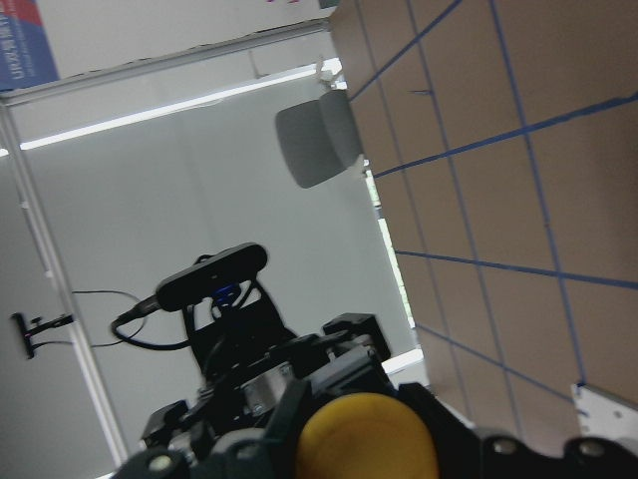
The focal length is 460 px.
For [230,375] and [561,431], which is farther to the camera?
[561,431]

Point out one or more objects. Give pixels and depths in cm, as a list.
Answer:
- yellow cap (365,434): 12.2 cm

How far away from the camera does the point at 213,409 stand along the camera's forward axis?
0.252 m

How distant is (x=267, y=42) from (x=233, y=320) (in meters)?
1.313

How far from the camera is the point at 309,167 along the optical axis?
78.48 inches

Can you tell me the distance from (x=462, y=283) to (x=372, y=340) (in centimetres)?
87.6

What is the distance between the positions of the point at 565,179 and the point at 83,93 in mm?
1306

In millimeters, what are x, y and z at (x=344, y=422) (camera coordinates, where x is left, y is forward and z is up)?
(-5, 124, -50)

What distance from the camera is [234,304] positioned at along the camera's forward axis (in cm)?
34.8

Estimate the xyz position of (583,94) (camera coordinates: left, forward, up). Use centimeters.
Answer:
(-33.3, 59.1, 18.3)

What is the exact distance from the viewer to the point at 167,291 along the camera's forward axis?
0.341 meters

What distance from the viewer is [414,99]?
3.342 feet

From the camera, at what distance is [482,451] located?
10.9 centimetres

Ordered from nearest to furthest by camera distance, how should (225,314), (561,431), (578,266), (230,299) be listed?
1. (225,314)
2. (230,299)
3. (578,266)
4. (561,431)

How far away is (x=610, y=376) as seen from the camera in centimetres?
70.8

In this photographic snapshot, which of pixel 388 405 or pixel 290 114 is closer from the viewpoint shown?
pixel 388 405

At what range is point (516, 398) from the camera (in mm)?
1015

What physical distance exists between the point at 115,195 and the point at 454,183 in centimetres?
149.7
